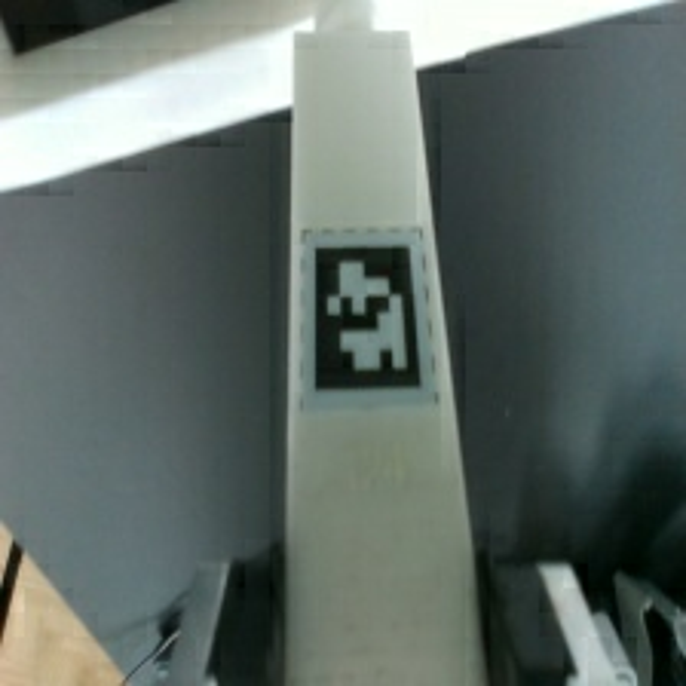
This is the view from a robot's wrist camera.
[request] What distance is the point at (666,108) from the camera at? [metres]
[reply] about 0.257 metres
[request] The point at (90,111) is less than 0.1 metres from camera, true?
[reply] no
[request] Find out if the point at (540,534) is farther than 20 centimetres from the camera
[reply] yes
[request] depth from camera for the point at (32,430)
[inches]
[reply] about 13.6 inches
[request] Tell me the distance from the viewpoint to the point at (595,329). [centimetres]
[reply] about 33.0 centimetres
